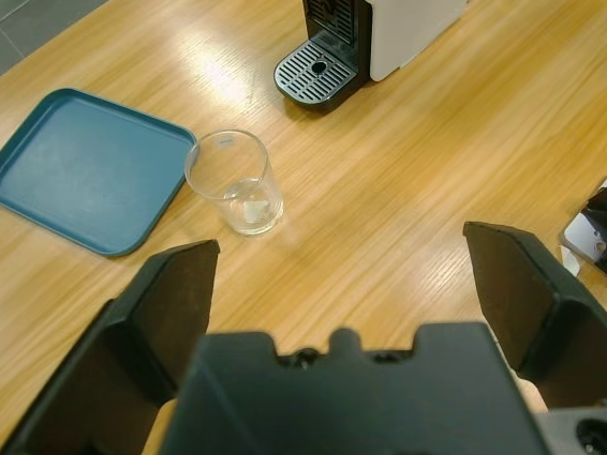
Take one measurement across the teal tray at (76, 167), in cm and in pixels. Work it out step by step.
True size ~ 17.3 cm
Opposite edges: (56, 232), (120, 105)
Apparent size = sqrt((120 - 56)**2 + (232 - 105)**2) = 142 px
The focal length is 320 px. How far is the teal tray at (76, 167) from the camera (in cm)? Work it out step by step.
Distance = focal length * true size / apparent size = 320 * 17.3 / 142 = 39.0 cm
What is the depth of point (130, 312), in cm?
7.3
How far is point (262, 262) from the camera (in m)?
0.334
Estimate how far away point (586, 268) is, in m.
0.317
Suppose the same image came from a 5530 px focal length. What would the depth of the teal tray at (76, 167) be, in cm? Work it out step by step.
Distance = focal length * true size / apparent size = 5530 * 17.3 / 142 = 673.7 cm
